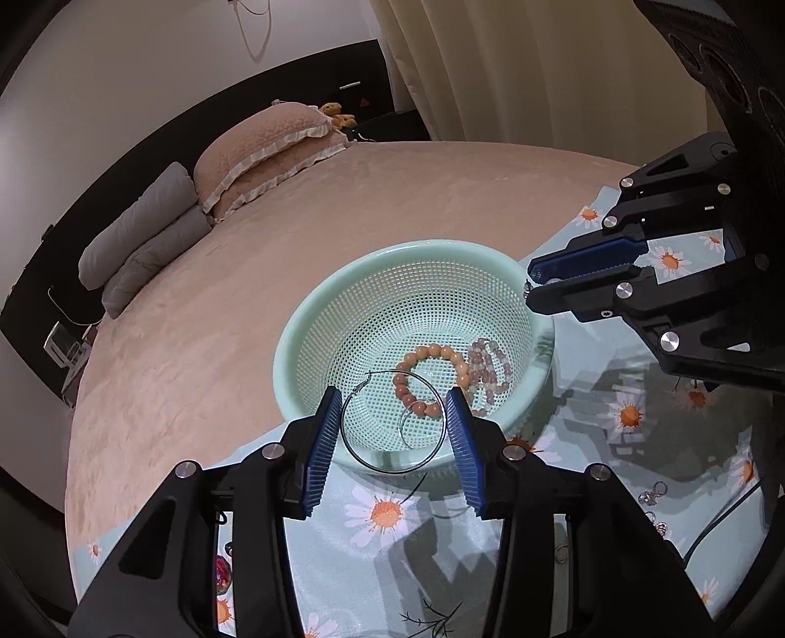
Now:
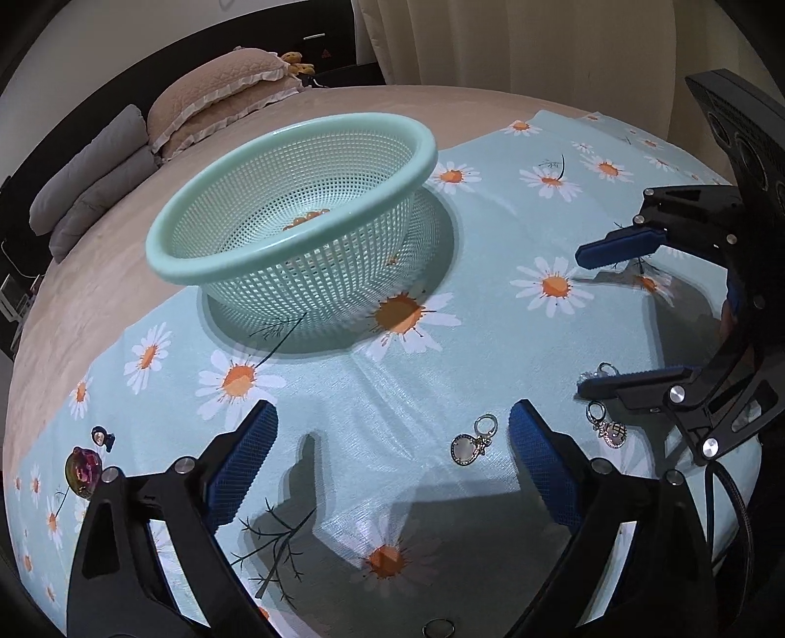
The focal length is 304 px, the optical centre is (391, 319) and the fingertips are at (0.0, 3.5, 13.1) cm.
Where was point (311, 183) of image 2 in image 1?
[411, 298]
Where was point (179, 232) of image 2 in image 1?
[299, 366]
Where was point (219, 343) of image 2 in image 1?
[358, 479]
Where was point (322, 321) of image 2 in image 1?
[453, 462]
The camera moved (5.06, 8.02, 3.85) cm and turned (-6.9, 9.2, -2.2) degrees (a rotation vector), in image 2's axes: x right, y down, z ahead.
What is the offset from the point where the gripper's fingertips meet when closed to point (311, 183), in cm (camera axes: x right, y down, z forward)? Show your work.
Same point in image 1: (411, 298)
Lens distortion: too large to triangulate
Estimated depth ≈ 26.7 cm
Right of the camera ≈ -7.8 cm
Down from the camera ≈ -13.1 cm
Offset = (right, down, depth) − fingertips = (-7.8, -13.1, 26.7) − (0.0, 3.5, 13.1) = (-7.8, -16.6, 13.6) cm
If I closed now, would that point be between the fingertips? no
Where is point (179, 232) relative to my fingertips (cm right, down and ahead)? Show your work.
Same point in image 1: (299, 366)
Lens distortion: too large to triangulate
Estimated depth ≈ 18.1 cm
Right of the camera ≈ -15.9 cm
Down from the camera ≈ -6.5 cm
Offset = (right, down, depth) − fingertips = (-15.9, -6.5, 18.1) − (0.0, 3.5, 13.1) = (-15.9, -10.0, 5.0) cm
If I closed now, would that point be between the fingertips? no
